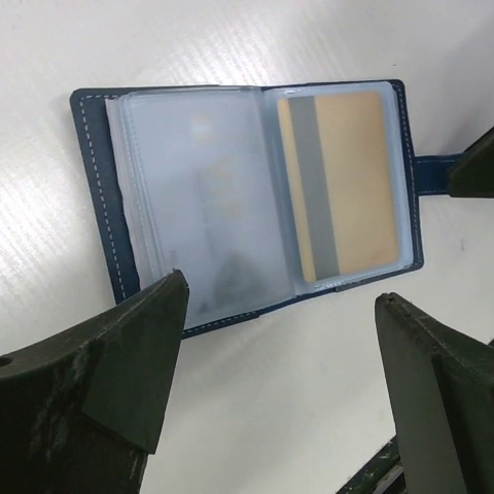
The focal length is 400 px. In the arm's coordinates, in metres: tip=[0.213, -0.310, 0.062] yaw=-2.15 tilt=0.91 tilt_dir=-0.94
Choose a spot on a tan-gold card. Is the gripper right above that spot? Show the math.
Tan-gold card: at (332, 133)
Where the gripper would land: (251, 290)
Gap right in the image ≈ 0.040 m
Gap up in the image ≈ 0.074 m
Image right, in the arm's axes = (cos(yaw), sin(yaw)) = (cos(-2.15), sin(-2.15)) = (-0.547, -0.837)
Image up, in the arm's axes = (-sin(yaw), cos(yaw)) = (0.837, -0.547)
Move = gap right × image right + gap up × image up = 0.040 × (-0.547, -0.837) + 0.074 × (0.837, -0.547) = (0.040, -0.074) m
New position = tip + move = (0.213, -0.310) + (0.040, -0.074) = (0.253, -0.384) m
Length of the move = √(0.040² + (-0.074)²) = 0.084 m
Lined up (within 0.02 m)? 0.084 ≥ 0.02, so no
